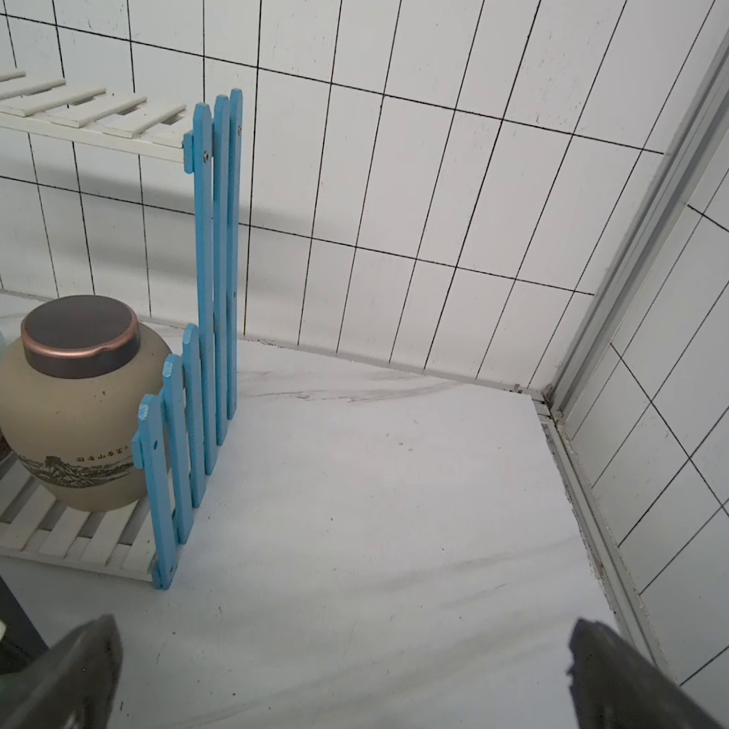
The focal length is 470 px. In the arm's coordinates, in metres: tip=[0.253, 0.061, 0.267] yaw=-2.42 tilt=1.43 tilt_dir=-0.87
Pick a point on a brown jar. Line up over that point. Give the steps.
Brown jar: at (75, 376)
Where the gripper would land: below the picture
Error right in the picture ≈ -0.164 m
Error up in the picture ≈ 0.201 m
Picture right, in the arm's axes = (cos(yaw), sin(yaw)) = (cos(-2.42), sin(-2.42)) = (-0.751, -0.661)
Picture up, in the arm's axes = (-sin(yaw), cos(yaw)) = (0.661, -0.751)
Move = error right × picture right + error up × picture up = -0.164 × (-0.751, -0.661) + 0.201 × (0.661, -0.751) = (0.256, -0.043) m
Target = tip + move = (0.253, 0.061) + (0.256, -0.043) = (0.509, 0.018) m
Distance to move = √(0.256² + (-0.043)²) = 0.260 m
Lined up before the move (within 0.02 m)? 0.260 ≥ 0.02, so no
